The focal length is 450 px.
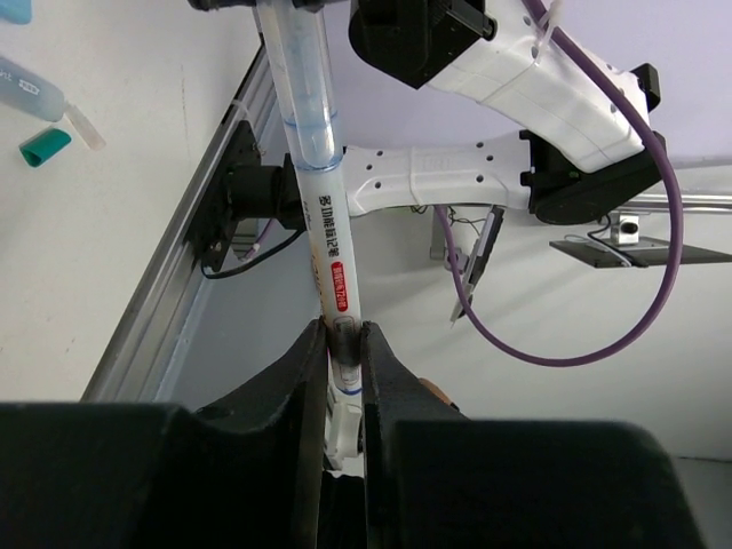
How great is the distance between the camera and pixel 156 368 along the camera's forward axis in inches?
16.26

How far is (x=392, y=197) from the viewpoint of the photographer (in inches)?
18.26

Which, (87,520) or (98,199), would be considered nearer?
(87,520)

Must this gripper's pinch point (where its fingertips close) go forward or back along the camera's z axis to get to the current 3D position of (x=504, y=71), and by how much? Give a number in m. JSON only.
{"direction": "forward", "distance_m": 0.126}

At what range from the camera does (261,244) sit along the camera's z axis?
636 mm

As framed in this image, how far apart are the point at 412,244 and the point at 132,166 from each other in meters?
0.871

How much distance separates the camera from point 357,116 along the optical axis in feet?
2.538

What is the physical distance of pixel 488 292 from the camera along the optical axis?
1322mm

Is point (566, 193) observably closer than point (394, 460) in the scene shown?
No

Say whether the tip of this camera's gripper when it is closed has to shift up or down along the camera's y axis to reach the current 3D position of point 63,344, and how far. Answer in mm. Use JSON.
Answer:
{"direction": "down", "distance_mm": 29}

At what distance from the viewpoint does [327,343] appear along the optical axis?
0.135m

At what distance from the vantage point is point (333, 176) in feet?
0.329

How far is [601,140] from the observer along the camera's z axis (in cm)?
33.1

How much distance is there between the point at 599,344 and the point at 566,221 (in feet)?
4.113

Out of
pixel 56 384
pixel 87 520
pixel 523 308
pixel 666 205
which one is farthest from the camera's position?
pixel 523 308

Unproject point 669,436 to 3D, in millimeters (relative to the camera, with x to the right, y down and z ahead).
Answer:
(1436, 747, 2082)

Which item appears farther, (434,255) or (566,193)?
(434,255)

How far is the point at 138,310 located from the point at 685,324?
4.957 feet

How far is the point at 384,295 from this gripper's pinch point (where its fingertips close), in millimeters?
1250

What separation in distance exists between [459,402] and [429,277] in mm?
964

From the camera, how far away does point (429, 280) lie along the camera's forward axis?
130.8 cm

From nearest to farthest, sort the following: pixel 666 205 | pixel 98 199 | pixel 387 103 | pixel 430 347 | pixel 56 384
1. pixel 56 384
2. pixel 98 199
3. pixel 387 103
4. pixel 666 205
5. pixel 430 347

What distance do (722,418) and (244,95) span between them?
225.5 centimetres

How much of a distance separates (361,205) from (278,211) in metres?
0.098

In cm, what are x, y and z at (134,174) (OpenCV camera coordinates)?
(-19.4, -8.7, 37.4)

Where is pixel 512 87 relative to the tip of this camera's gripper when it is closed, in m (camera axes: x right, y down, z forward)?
(0.102, -0.141, 0.140)

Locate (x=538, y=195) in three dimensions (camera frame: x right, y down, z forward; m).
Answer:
(0.161, -0.076, 0.413)
